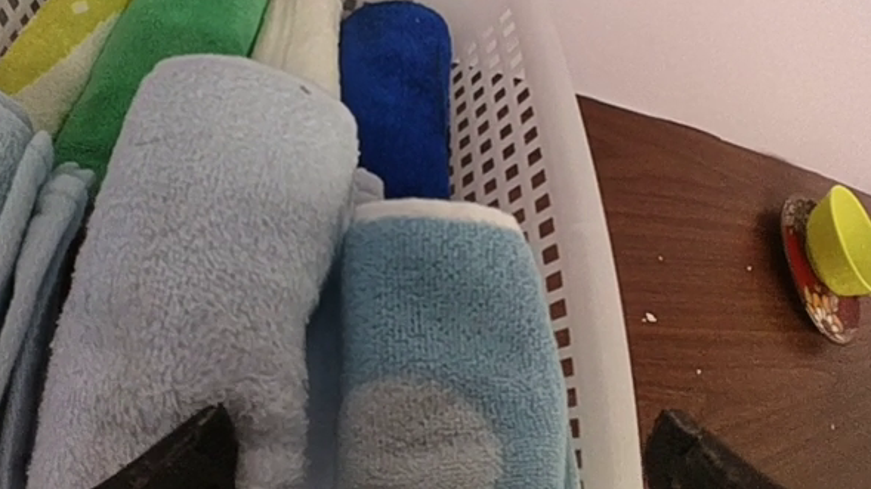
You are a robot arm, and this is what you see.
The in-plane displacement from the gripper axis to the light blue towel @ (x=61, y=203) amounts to 10 centimeters left and 4 centimeters up.
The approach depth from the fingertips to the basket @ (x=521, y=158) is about 13 centimeters.
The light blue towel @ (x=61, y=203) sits 11 centimeters from the gripper's fingertips.
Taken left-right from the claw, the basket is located 3 centimeters right.
